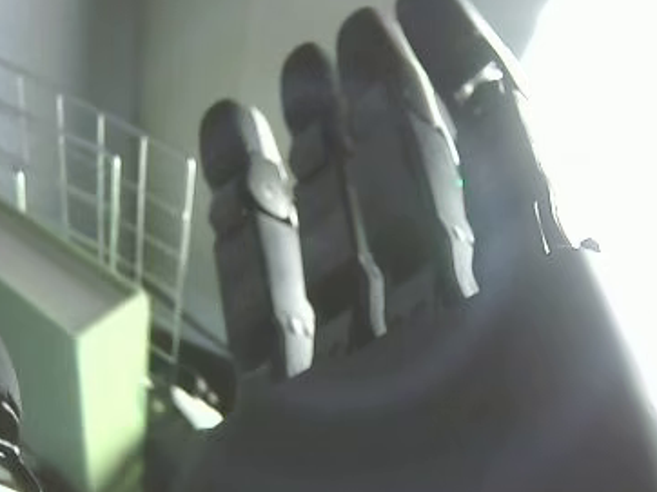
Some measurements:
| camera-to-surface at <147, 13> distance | 17.2 inches. |
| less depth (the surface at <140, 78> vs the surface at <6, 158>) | The surface at <6, 158>. |
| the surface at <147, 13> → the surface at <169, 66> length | 1.6 inches. |
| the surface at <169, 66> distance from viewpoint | 18.1 inches. |
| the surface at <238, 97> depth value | 18.1 inches. |
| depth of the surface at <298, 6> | 16.4 inches. |
